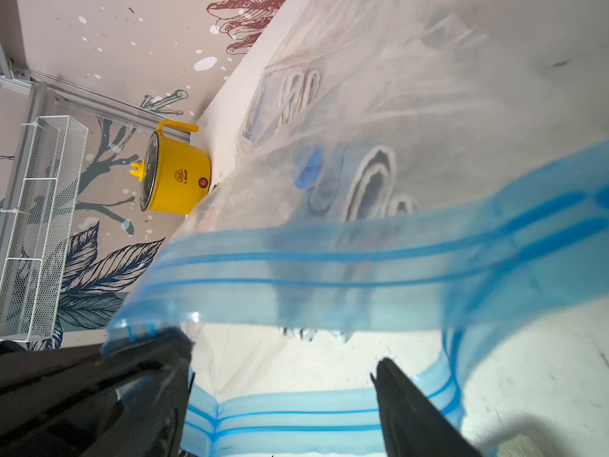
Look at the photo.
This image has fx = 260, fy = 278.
Is the spot at 554,28 less than 44 cm out from the lens?
[1] Yes
[2] No
Answer: 1
I want to know how far the spot at 421,351 is from the camera.
[1] 89.0 cm
[2] 43.8 cm
[3] 180.7 cm
[4] 21.6 cm
Answer: 4
Kindly provide the distance between the spot at 363,350 and the spot at 201,29.
[1] 101.3 cm
[2] 36.0 cm
[3] 60.4 cm
Answer: 3
Depth estimate for the spot at 201,29, please.
[1] 49.8 cm
[2] 93.7 cm
Answer: 1
Can you estimate how far the spot at 18,77 is from the spot at 421,351?
[1] 90.6 cm
[2] 47.1 cm
[3] 24.5 cm
Answer: 1
What distance separates the spot at 18,77 from the camera?
[1] 52.2 cm
[2] 108.2 cm
Answer: 1
i need the depth for the spot at 100,94
[1] 63.1 cm
[2] 132.1 cm
Answer: 1
